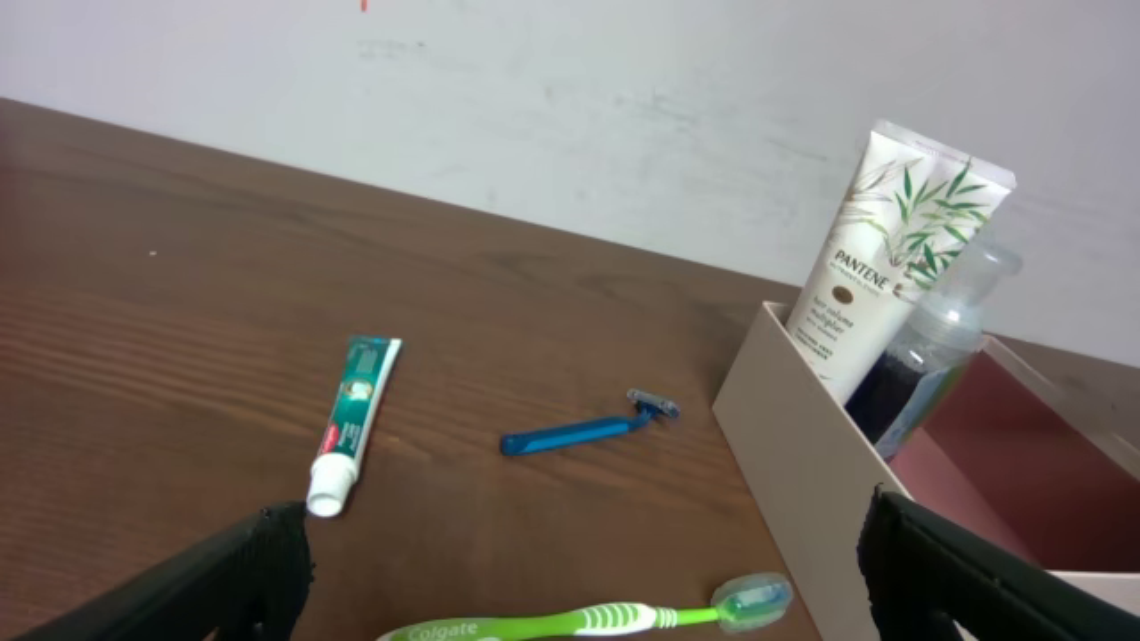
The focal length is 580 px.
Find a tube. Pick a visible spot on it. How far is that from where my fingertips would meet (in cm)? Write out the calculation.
Where the fingertips would meet: at (568, 527), depth ≈ 9.5 cm
Tube: at (928, 193), depth ≈ 28.1 cm
Forward = object depth − fingertip depth = 28.1 − 9.5 = 18.6 cm
Right of the fingertips ≈ 17.5 cm
Down from the fingertips ≈ -9.7 cm
Distance = √(forward² + right² + down²) = √(18.6² + 17.5² + (-9.7)²) = 27.3 cm
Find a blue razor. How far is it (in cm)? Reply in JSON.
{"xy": [654, 406], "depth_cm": 39.2}
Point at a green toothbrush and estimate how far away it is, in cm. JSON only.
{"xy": [754, 597], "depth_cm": 27.0}
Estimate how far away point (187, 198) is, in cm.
48.3
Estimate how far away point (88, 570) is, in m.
0.226
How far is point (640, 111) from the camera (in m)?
0.554
